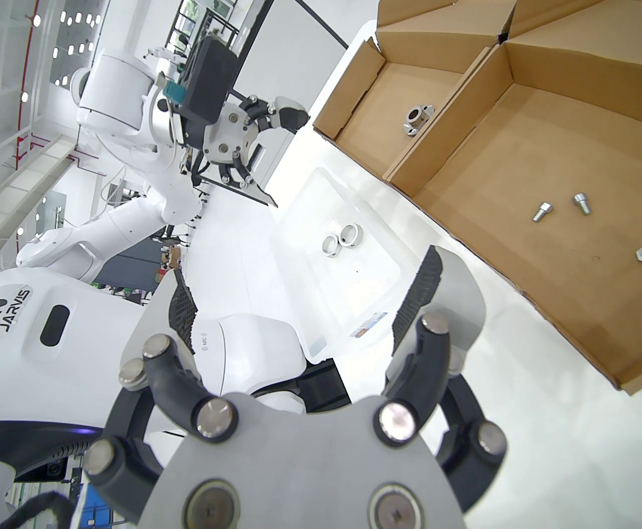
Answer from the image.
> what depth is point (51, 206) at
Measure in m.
Around 5.128 meters.
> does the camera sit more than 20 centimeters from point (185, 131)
Yes.
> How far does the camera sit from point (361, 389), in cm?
Around 37.1 centimeters.
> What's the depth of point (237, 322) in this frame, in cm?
Around 53.0 centimeters.
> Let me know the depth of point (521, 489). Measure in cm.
Around 19.9 centimeters.
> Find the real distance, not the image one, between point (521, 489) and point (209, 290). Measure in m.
Around 3.836 meters.
